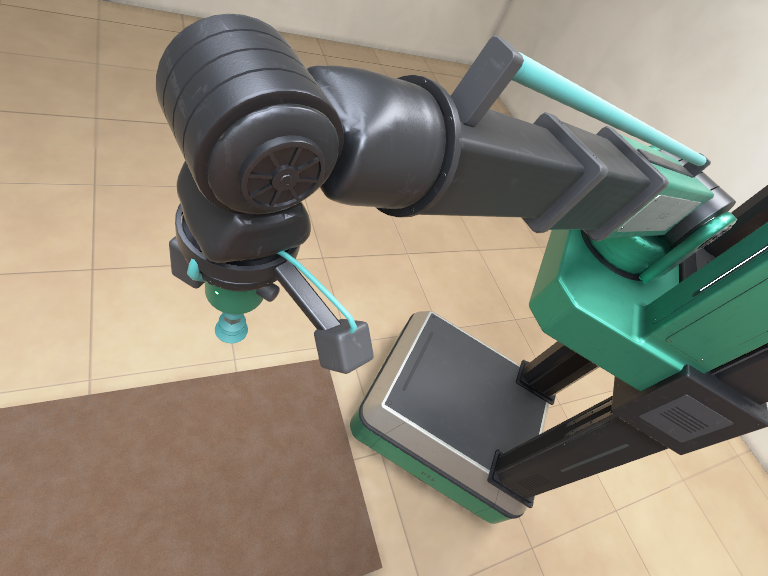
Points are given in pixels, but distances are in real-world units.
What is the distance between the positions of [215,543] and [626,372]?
1.06 meters

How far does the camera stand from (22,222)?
1.47 m

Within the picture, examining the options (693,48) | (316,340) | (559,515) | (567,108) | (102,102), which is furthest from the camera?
(567,108)

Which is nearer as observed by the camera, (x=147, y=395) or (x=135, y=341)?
(x=147, y=395)

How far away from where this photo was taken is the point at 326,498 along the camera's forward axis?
1.27 meters

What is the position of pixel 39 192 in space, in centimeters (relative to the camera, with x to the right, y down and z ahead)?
(-122.8, -34.0, 155.5)

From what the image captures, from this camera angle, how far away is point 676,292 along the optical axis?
26.92 inches

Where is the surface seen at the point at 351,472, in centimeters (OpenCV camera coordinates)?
(-9.9, 56.3, 133.1)

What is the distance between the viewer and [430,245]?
2051mm

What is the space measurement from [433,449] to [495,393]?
28.5 cm

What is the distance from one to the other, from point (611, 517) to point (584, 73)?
233.6 cm

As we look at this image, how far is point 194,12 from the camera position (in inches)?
98.87

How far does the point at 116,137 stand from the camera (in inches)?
71.49

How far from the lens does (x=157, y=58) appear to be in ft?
7.22

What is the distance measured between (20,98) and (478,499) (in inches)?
90.02

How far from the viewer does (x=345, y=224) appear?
1.95 m

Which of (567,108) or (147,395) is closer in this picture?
(147,395)

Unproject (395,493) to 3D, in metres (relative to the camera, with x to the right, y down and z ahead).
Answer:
(0.036, 0.637, 1.351)

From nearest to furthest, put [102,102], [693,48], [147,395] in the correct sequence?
[147,395] < [102,102] < [693,48]

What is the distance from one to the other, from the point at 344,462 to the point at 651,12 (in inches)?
100.75

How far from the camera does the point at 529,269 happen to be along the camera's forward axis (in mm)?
2183

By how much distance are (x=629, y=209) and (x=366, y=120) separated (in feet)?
1.31

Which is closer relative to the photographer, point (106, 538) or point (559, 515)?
point (106, 538)
